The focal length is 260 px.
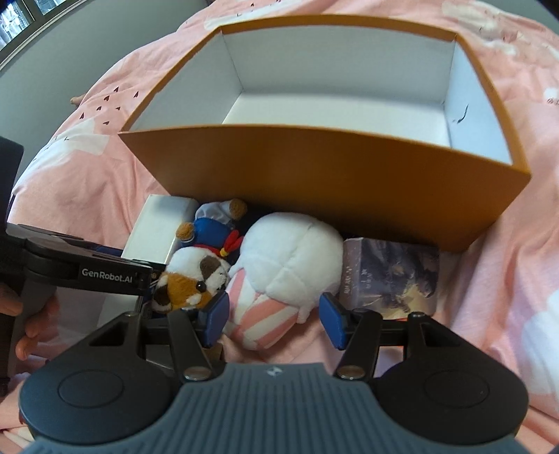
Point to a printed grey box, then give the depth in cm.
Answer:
(391, 279), 17.0 cm

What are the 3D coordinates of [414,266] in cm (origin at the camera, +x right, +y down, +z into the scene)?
(9.9, 1.9, 17.8)

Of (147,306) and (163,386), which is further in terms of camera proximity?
(147,306)

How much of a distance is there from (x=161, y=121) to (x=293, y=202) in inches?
6.22

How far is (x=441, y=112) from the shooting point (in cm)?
23.8

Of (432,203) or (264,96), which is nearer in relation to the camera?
(432,203)

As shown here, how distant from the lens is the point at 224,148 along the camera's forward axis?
0.530ft

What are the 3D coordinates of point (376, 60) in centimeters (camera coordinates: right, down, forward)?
(10.6, -20.8, 23.2)

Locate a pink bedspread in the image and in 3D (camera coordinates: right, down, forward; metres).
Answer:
(506, 262), at (0.147, 0.014, 0.125)

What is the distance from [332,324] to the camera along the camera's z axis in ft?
0.36

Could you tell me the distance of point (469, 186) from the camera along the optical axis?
119 millimetres

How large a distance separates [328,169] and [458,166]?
0.08m

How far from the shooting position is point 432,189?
134 mm

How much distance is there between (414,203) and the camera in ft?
0.50

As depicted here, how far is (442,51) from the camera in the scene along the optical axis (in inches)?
6.99

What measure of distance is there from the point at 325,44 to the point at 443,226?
0.799 ft

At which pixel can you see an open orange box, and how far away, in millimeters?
[324, 174], 155 millimeters

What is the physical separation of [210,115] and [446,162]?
272 mm

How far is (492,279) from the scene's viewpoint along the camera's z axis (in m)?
0.13

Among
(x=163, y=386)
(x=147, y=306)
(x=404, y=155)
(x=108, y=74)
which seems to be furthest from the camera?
(x=108, y=74)

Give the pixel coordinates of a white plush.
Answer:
(289, 262)
